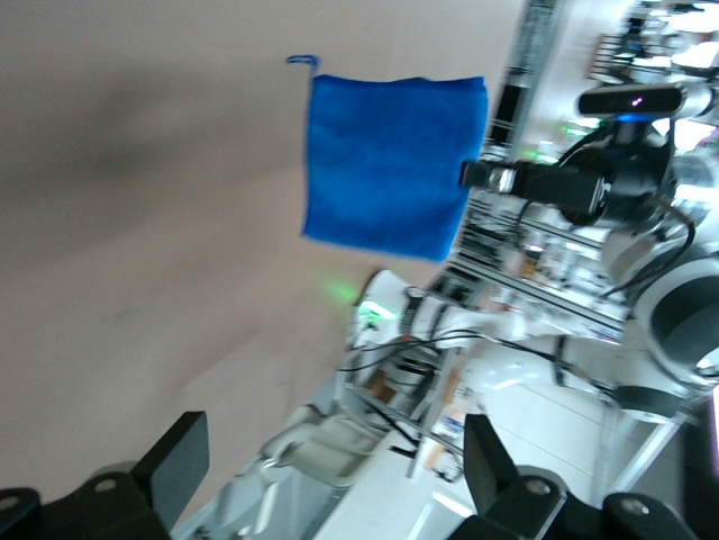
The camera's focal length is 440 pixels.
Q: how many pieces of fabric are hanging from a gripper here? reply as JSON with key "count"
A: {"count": 1}
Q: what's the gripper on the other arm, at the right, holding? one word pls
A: Cloth
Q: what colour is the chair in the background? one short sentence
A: The chair is grey.
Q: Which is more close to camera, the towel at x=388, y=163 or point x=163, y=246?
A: The towel at x=388, y=163.
